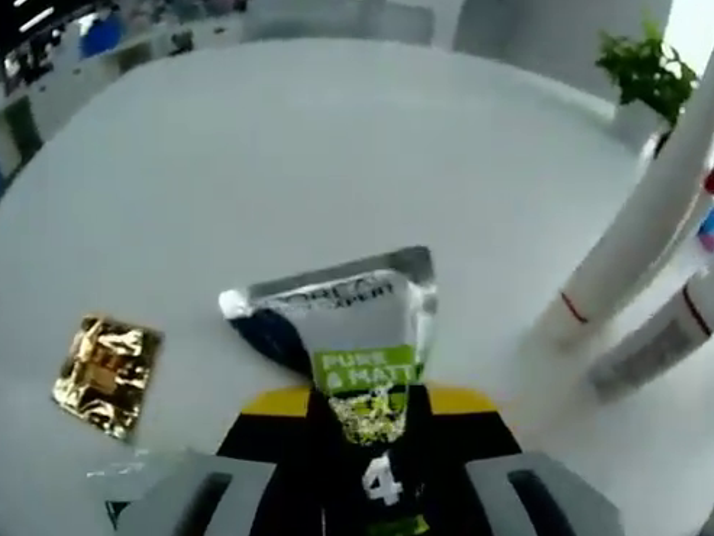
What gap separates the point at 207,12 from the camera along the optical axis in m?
1.972

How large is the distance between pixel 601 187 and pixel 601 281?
0.311m

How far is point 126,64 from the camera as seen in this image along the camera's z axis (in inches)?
64.83

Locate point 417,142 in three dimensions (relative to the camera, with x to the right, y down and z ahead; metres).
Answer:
(0.063, -0.128, 0.293)

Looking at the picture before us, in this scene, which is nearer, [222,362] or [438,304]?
[222,362]

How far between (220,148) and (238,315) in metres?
0.195

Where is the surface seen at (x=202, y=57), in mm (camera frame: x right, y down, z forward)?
(-391, -522, 563)

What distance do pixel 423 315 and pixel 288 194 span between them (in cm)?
13.5

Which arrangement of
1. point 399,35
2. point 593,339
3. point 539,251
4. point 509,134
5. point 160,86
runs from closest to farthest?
point 593,339, point 539,251, point 509,134, point 160,86, point 399,35

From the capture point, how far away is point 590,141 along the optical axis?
42.9 centimetres

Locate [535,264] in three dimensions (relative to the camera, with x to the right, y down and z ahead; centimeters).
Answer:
(12.9, -0.1, 19.7)

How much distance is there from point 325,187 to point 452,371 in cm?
16.0

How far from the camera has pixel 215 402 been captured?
4.85 inches

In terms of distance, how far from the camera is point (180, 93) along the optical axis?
37.4cm

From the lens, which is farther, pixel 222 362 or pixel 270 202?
pixel 270 202

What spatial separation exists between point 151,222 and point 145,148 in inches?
5.63

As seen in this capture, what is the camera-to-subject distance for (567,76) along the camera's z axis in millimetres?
1443

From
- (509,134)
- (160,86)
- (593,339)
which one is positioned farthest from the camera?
(160,86)

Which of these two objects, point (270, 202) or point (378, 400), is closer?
point (378, 400)

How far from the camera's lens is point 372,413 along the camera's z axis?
0.108m

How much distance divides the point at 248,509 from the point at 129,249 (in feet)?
0.645

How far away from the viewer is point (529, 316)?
16.8 cm

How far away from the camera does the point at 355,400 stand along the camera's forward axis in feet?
0.366
